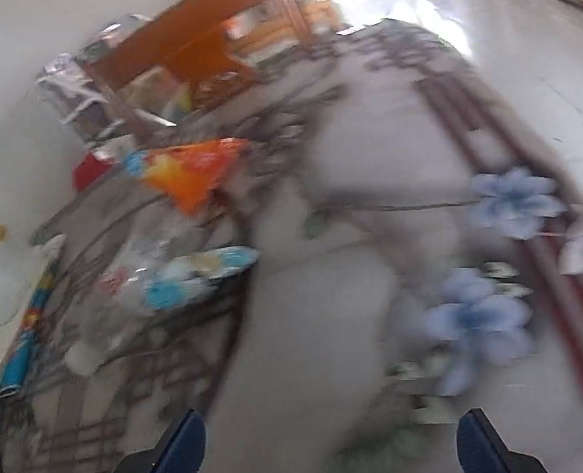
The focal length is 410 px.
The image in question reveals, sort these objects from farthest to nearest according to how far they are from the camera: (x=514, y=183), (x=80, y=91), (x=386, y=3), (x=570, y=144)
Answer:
(x=386, y=3) > (x=570, y=144) > (x=80, y=91) > (x=514, y=183)

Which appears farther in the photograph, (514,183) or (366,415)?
(514,183)

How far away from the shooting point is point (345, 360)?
0.737 ft

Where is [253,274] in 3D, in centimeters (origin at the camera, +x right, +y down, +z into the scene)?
(-3.0, 2.9, 31.7)

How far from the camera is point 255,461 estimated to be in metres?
0.208

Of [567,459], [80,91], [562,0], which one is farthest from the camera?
[562,0]

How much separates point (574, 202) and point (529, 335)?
100 mm

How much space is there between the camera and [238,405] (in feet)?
0.789

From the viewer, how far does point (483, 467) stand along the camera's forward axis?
0.264ft

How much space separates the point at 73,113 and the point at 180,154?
0.877 meters

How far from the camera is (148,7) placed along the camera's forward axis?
2.014 m

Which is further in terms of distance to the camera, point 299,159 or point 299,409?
point 299,159

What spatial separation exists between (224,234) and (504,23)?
259.5 centimetres

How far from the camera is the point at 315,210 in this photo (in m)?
0.331

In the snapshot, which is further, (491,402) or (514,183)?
(514,183)

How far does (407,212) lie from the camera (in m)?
0.278

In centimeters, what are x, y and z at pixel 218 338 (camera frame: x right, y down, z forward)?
(-5.4, 7.3, 29.0)

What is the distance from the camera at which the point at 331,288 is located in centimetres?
26.7

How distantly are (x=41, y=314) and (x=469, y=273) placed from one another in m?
0.568

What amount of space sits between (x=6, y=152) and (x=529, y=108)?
71.61 inches

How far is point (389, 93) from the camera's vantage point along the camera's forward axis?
0.409 m

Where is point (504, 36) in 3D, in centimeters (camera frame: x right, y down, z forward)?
(117.6, -123.3, 197.0)

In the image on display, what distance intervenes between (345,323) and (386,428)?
0.073m
